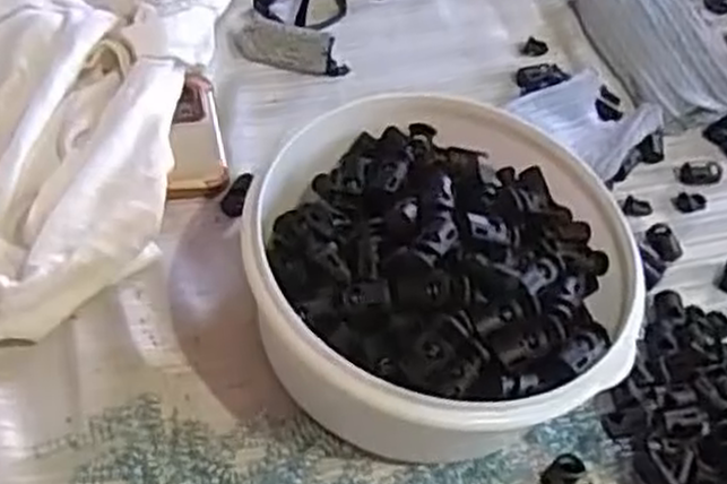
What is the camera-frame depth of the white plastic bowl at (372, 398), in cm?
38.8
